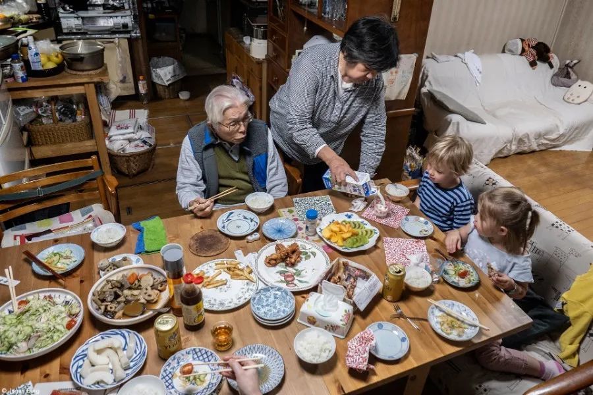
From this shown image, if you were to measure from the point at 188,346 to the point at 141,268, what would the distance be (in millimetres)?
400

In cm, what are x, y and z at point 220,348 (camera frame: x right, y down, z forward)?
(-24, 48, 137)

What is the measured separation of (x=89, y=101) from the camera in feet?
10.6

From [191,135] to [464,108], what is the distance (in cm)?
298

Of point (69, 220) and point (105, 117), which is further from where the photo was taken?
point (105, 117)

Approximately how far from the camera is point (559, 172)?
14.2 feet

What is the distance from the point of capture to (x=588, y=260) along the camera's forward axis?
183cm

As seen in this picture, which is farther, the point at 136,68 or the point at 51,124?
the point at 136,68

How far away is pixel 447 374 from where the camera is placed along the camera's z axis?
1.86m

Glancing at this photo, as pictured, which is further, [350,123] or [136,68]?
[136,68]

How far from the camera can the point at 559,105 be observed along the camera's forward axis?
15.5ft

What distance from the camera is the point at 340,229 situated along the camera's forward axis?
1853mm

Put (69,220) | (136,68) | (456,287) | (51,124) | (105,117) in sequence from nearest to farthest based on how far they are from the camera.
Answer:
1. (456,287)
2. (69,220)
3. (51,124)
4. (105,117)
5. (136,68)

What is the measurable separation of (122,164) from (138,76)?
5.87 ft

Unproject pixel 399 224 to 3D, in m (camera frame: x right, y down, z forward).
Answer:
(0.47, 0.12, 1.97)

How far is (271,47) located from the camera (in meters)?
3.89

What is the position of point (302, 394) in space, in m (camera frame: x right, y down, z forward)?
(0.02, 0.57, 1.25)

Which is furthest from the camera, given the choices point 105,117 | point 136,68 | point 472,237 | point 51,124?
point 136,68

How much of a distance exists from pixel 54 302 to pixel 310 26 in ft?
9.12

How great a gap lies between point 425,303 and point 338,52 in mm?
1275

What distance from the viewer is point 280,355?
1.35 meters

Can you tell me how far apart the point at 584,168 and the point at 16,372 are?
4.98m

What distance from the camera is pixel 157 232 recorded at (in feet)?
6.05
